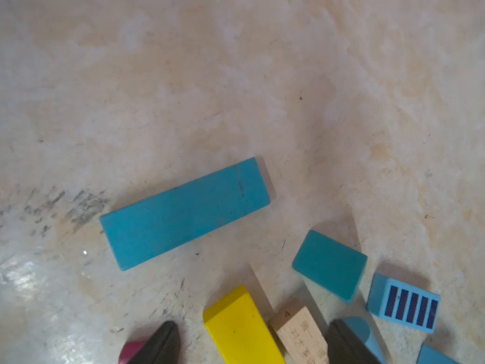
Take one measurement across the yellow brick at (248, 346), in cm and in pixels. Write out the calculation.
True size: about 3.0 cm
Endpoints: (225, 360), (271, 334)
Size in pixels = sqrt((271 - 225)^2 + (360 - 334)^2) = 53 px
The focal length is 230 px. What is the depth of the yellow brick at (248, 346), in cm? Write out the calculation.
Distance from the camera = focal length * true size / size in pixels = 230 * 3.0 / 53 = 13.0 cm
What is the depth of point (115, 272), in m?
0.130
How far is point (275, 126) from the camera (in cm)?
16.1
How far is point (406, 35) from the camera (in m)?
0.199
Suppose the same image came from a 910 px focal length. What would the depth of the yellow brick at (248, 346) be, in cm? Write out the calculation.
Distance from the camera = focal length * true size / size in pixels = 910 * 3.0 / 53 = 51.5 cm
